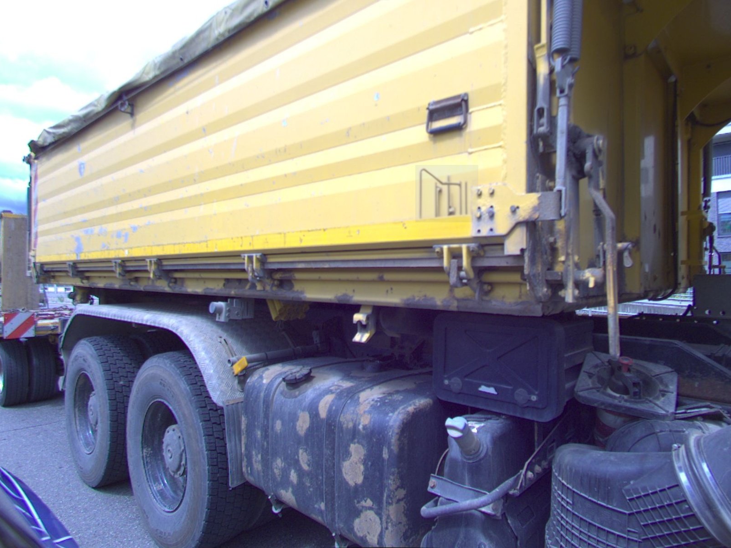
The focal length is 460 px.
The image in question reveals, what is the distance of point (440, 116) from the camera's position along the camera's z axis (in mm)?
1262

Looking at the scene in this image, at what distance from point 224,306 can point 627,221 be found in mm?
2355

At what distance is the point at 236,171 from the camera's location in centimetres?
166

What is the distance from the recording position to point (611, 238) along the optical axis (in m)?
1.19

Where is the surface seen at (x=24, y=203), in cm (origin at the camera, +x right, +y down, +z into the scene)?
(-309, -63, 429)

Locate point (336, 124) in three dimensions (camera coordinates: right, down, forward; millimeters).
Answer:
(-97, -488, 1537)

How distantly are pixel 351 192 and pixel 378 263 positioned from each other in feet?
0.83

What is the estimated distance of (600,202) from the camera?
48.5 inches

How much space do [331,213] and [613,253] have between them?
88cm

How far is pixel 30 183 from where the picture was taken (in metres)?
4.19

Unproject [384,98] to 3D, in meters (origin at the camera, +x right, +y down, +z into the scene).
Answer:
(0.06, -0.51, 1.37)

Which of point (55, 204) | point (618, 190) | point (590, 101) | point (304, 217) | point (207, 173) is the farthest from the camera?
point (55, 204)

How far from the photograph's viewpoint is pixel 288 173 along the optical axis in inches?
74.5

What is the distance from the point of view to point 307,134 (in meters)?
1.58

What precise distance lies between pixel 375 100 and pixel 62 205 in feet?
10.3

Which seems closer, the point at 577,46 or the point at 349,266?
the point at 577,46

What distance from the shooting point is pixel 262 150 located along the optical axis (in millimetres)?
1613

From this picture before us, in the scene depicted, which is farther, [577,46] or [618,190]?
[618,190]

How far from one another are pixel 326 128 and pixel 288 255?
0.44 m

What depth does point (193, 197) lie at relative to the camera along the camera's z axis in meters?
1.97

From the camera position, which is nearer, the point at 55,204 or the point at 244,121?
the point at 244,121

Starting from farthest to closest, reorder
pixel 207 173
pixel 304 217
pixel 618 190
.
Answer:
pixel 304 217, pixel 207 173, pixel 618 190

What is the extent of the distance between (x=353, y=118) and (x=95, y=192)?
228cm
